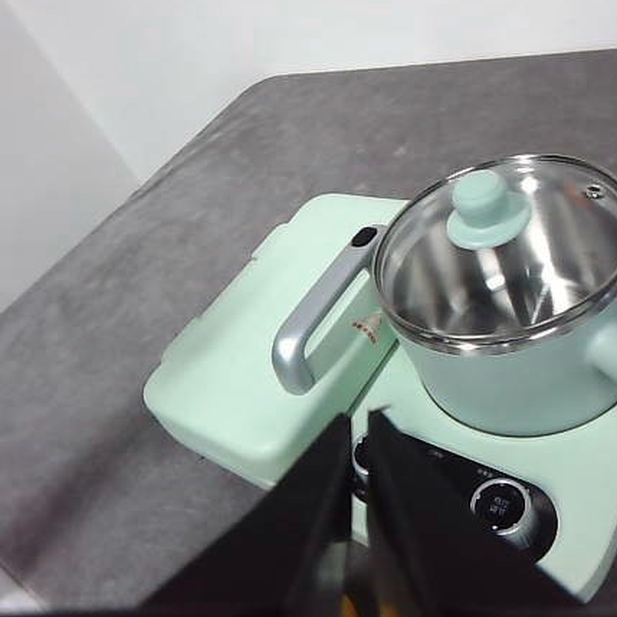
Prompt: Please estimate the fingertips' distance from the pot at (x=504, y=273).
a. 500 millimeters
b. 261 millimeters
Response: b.

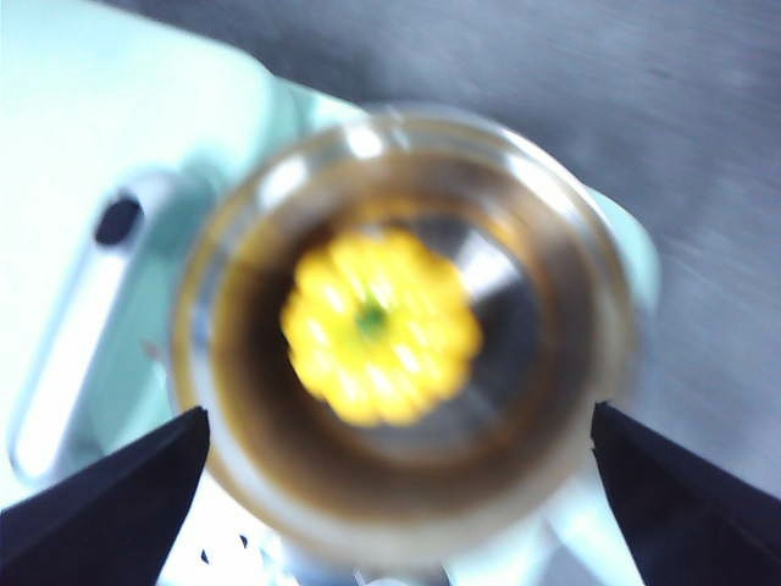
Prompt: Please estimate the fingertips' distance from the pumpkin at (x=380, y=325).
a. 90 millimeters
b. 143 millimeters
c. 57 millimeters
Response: a.

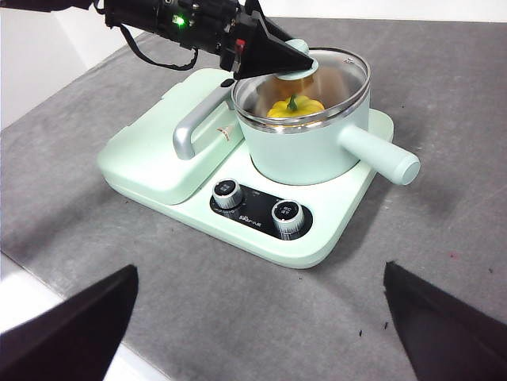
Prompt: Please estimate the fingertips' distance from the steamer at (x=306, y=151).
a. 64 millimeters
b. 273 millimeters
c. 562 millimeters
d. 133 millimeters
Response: b.

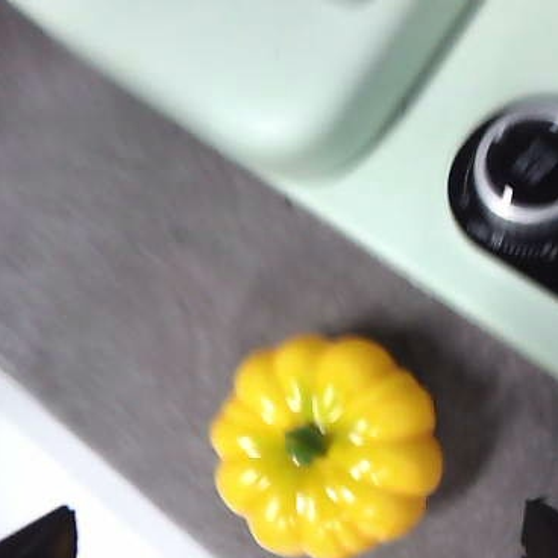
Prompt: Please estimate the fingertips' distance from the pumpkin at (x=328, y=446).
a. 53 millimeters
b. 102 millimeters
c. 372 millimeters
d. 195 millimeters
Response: b.

